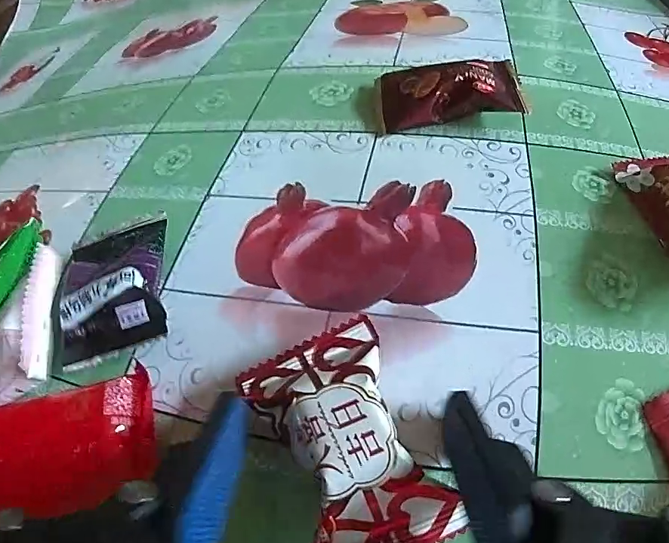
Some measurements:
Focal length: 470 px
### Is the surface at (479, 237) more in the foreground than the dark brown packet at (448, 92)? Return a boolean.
True

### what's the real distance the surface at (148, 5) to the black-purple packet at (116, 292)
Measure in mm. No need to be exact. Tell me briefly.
Roughly 417 mm in a straight line.

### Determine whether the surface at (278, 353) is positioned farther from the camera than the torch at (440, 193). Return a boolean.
This image doesn't seem to have a torch in it.

